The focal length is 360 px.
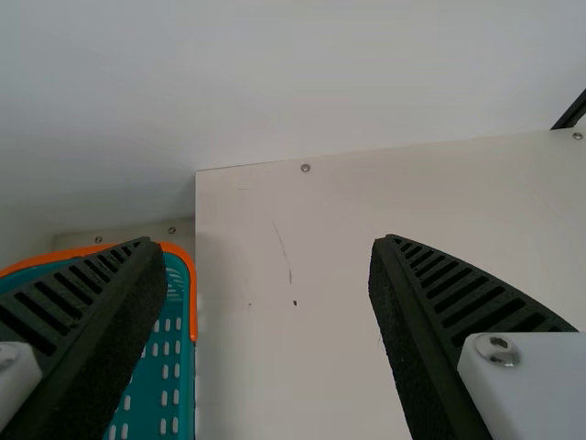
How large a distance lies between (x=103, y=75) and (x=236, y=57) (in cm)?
15.0

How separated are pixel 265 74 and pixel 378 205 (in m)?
0.244

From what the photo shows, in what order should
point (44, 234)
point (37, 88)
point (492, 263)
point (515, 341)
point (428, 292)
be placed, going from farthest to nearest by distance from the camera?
point (44, 234), point (492, 263), point (37, 88), point (428, 292), point (515, 341)

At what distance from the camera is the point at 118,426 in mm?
414

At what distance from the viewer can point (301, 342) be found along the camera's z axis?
0.438m

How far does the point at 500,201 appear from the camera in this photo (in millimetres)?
522

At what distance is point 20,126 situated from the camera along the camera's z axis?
1.453 ft

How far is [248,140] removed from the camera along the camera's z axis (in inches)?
20.34

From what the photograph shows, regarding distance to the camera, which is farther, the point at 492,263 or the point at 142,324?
the point at 492,263

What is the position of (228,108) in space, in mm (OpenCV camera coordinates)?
(-83, -136, 459)

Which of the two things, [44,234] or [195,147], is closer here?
[195,147]

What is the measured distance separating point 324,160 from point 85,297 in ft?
1.643

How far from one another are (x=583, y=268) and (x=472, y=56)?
315mm

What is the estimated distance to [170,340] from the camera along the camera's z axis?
0.461 m

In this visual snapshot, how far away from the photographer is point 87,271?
0.095 m

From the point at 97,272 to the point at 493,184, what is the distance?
56.9 centimetres

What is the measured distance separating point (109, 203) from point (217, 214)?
0.221 metres

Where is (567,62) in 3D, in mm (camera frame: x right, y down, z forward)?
(353, -195, 455)

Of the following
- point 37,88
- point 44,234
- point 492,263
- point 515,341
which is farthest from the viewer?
point 44,234

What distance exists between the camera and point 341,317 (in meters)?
0.451

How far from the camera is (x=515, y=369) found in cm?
6.2

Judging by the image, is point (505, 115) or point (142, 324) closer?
point (142, 324)

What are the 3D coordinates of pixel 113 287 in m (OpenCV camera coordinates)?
(-0.046, 0.019, 0.091)
